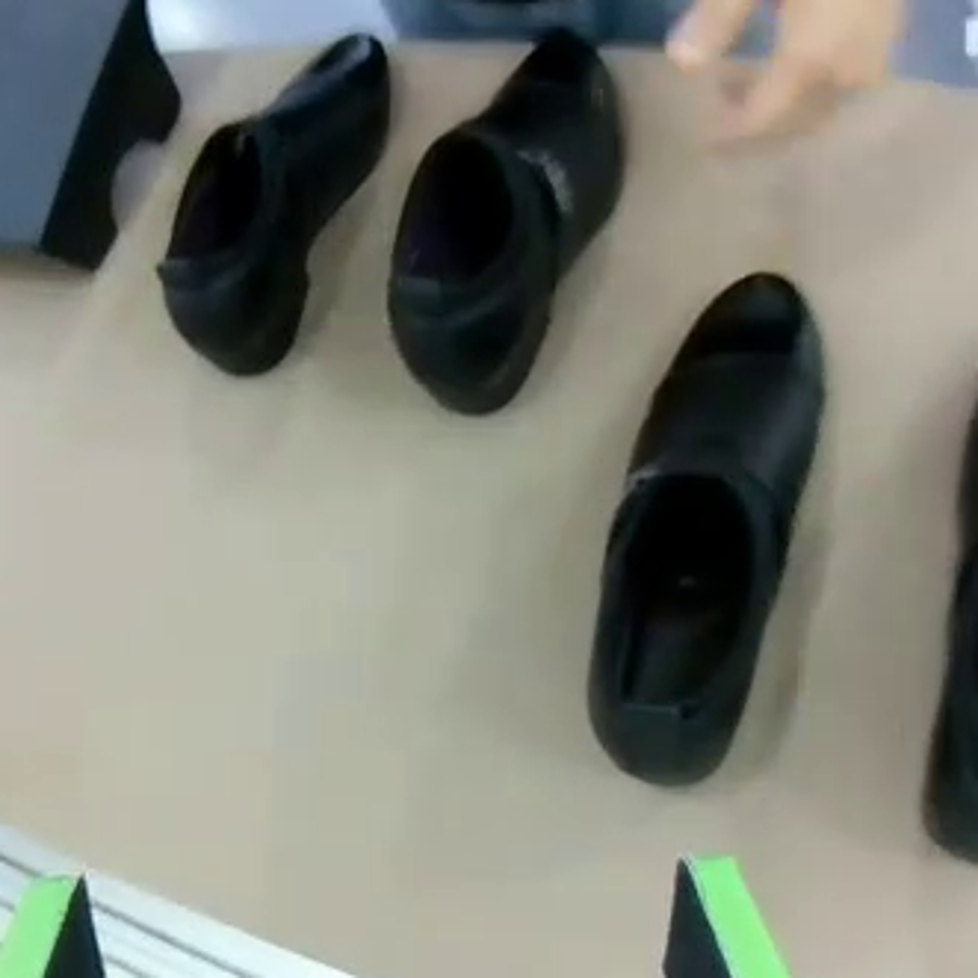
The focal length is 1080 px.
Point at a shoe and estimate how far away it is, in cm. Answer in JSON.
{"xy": [506, 199], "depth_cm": 54.6}
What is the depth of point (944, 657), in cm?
46.4
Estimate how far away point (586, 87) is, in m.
0.600
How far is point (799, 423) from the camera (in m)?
0.477
